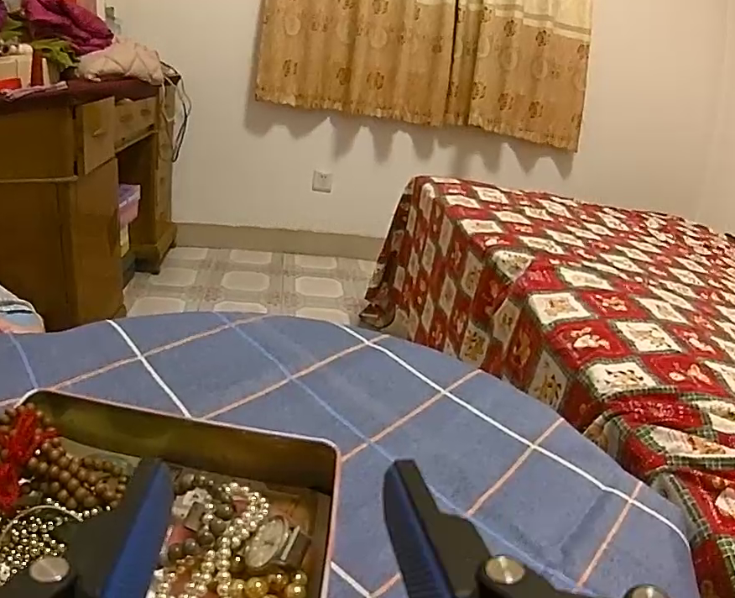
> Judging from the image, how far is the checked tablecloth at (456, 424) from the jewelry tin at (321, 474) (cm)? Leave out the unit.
13.4
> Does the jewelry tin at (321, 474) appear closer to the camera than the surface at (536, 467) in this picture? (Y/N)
Y.
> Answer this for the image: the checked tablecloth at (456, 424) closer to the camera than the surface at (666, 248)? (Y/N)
Y.
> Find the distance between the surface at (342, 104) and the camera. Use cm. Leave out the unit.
209.3
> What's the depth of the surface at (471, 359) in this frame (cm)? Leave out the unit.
92.1
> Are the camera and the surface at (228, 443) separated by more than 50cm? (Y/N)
N.
